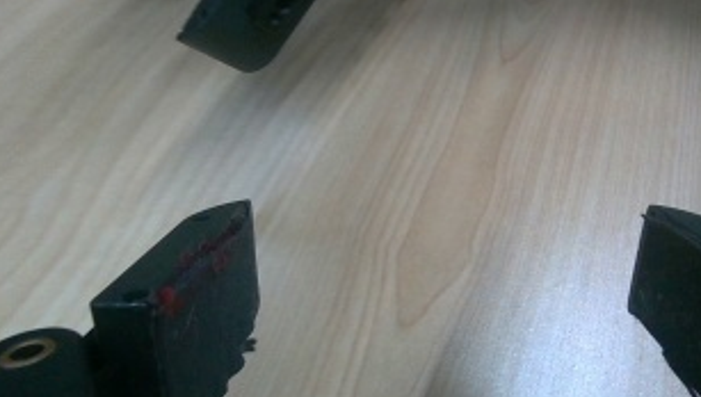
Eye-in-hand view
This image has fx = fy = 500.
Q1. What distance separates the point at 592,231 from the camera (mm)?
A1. 169 millimetres.

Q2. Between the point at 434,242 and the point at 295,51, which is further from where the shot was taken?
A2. The point at 295,51.

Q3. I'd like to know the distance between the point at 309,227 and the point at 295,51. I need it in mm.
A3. Somewhere around 87 millimetres.

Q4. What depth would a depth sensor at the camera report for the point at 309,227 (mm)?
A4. Approximately 171 millimetres.

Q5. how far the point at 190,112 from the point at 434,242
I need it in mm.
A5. It's about 107 millimetres.

